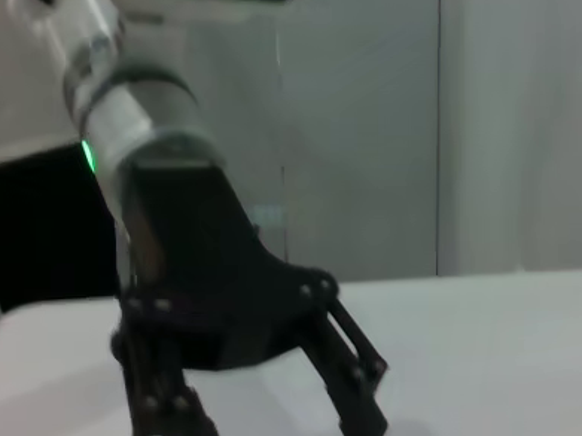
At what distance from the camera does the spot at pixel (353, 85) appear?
Close to 1.896 m.
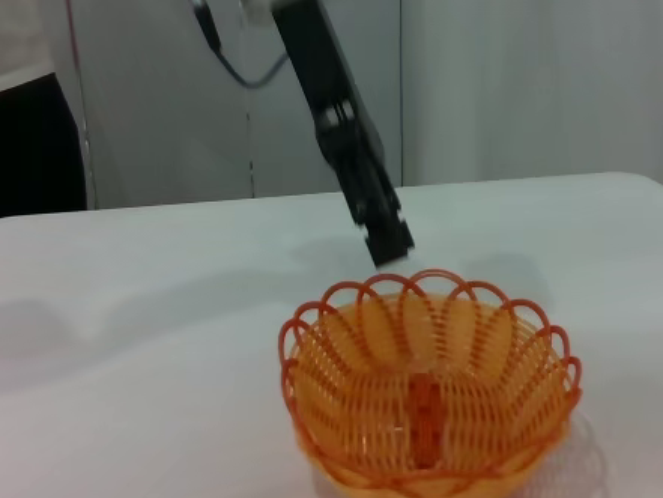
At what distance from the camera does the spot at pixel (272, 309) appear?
Close to 0.581 m.
